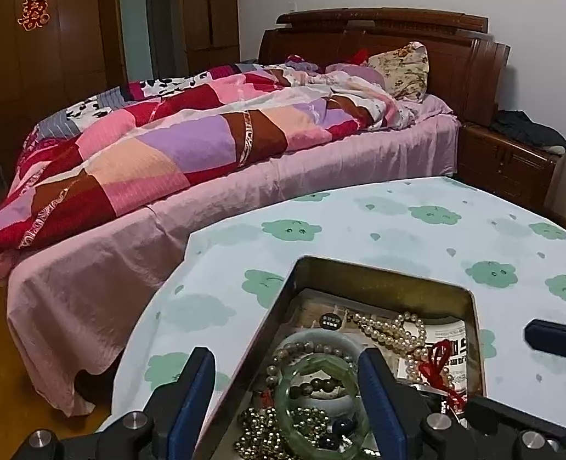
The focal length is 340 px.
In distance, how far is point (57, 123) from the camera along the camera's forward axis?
4.689 feet

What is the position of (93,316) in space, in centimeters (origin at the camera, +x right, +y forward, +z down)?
(-45.6, 70.0, 19.5)

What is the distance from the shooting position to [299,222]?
39.7 centimetres

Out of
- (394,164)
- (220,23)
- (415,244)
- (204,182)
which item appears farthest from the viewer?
(220,23)

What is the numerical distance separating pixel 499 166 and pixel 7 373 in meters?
2.285

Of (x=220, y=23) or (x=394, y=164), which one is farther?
(x=220, y=23)

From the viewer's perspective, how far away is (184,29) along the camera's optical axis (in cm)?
274.9

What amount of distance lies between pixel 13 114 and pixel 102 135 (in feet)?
7.448

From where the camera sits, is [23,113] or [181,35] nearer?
[23,113]

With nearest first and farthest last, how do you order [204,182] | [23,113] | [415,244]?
1. [415,244]
2. [204,182]
3. [23,113]

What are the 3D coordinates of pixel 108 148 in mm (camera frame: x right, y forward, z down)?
(-470, 816, -233)

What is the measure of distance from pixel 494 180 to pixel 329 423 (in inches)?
64.63

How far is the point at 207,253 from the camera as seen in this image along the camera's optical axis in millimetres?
353

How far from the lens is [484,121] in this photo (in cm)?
147.2

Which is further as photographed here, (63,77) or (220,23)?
(220,23)

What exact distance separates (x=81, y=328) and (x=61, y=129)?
3.417ft

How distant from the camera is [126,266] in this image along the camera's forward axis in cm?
72.4

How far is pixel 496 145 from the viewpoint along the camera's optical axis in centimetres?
135.6

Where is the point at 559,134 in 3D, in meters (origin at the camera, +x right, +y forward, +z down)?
(1.426, 1.273, -0.555)

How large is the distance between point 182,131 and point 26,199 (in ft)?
1.527

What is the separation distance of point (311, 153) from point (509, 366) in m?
0.917

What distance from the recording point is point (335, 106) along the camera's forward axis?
1269mm

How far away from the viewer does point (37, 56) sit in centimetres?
205.4
